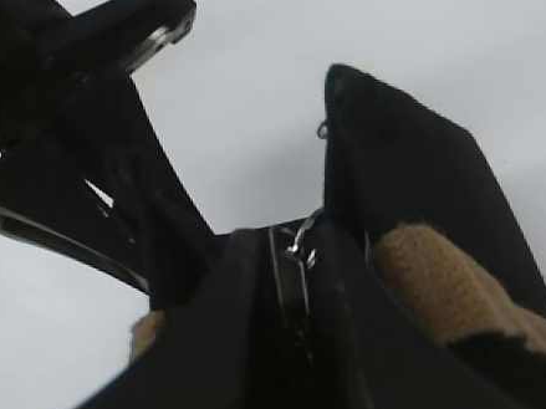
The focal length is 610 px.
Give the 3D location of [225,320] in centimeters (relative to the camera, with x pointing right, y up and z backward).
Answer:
(-0.6, -1.6, -8.6)

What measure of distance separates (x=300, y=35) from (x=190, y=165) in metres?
0.13

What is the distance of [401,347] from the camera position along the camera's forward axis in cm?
7.9

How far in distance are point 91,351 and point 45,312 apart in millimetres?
44

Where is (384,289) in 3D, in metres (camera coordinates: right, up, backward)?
(0.017, -0.013, -0.094)

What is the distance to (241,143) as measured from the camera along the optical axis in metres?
0.42

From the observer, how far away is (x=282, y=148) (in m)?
0.41

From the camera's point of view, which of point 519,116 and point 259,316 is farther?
point 519,116

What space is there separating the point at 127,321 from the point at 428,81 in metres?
0.24

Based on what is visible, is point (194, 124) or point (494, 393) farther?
point (194, 124)

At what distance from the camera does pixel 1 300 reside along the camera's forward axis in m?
0.41

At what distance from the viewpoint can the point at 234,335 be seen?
82 millimetres

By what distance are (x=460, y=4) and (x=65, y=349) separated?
1.128ft

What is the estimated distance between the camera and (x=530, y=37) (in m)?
0.39

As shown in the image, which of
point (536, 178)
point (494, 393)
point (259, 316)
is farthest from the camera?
point (536, 178)

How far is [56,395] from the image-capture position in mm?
371

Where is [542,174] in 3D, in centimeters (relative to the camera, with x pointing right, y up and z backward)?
(15.9, 1.8, -35.6)

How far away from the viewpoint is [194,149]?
42.2 cm

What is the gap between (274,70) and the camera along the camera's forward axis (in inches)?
17.04

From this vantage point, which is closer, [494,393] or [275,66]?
[494,393]

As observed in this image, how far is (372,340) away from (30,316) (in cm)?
36.1

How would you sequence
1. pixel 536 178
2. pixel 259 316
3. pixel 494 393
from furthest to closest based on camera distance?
pixel 536 178
pixel 259 316
pixel 494 393
